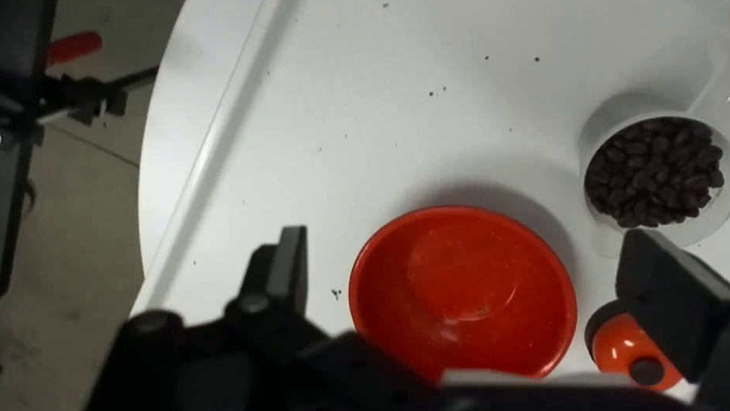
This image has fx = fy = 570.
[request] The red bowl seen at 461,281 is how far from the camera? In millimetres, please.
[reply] 476
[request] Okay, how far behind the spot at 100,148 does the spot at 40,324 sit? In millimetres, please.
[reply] 252
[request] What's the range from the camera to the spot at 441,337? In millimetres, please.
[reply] 489
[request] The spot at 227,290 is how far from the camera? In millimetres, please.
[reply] 539
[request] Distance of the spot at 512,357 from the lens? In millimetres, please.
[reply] 459
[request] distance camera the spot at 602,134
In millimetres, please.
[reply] 333
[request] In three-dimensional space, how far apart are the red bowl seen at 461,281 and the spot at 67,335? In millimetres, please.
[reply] 1508
